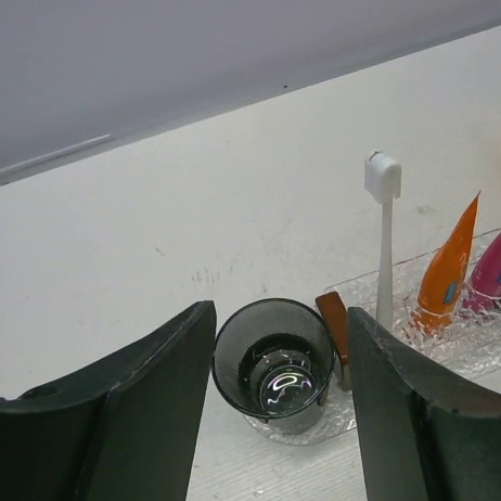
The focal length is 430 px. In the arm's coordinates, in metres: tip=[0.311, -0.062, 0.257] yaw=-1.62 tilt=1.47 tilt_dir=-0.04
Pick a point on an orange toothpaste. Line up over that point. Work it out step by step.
Orange toothpaste: pixel (442, 281)
Where the gripper would land: (307, 411)
Error right in the image ~ 0.095 m
Error up in the image ~ 0.088 m
Image right, in the arm's axes = (cos(yaw), sin(yaw)) = (cos(-1.62), sin(-1.62)) = (-0.049, -0.999)
Image up, in the arm's axes = (-sin(yaw), cos(yaw)) = (0.999, -0.049)
Move = error right * image right + error up * image up = 0.095 * (-0.049, -0.999) + 0.088 * (0.999, -0.049) = (0.083, -0.099) m
Target = tip + move = (0.311, -0.062) + (0.083, -0.099) = (0.394, -0.161) m
Length of the move = sqrt(0.083**2 + (-0.099)**2) = 0.129 m
Lined up before the move (within 0.02 m)? 0.129 >= 0.02, so no
